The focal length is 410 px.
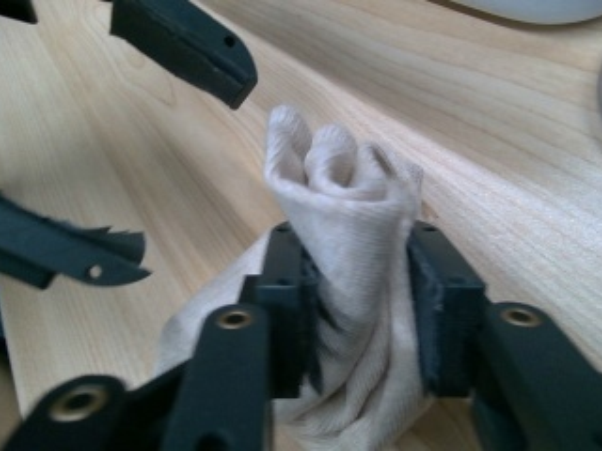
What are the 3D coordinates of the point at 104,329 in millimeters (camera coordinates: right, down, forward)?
(-75, 40, 159)

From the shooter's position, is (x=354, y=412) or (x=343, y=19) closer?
(x=354, y=412)

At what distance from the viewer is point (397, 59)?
14.7 centimetres

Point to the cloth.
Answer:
[343,192]

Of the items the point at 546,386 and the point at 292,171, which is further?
the point at 292,171

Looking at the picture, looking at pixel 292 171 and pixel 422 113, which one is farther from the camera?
pixel 422 113

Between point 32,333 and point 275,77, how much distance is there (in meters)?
0.15

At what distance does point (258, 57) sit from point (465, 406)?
0.16m

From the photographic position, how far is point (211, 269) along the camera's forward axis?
147mm

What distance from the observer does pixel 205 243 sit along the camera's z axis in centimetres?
15.3

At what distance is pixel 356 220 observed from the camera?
76 millimetres

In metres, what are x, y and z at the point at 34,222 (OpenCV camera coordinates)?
(-0.053, -0.001, 0.084)

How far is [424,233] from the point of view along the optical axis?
8.3 centimetres

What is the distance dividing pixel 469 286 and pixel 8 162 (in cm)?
28.1

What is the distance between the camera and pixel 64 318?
172 millimetres

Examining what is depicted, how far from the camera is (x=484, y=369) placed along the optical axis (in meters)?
0.06

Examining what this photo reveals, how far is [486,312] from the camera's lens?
0.06 meters

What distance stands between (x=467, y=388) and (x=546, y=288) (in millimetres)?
47
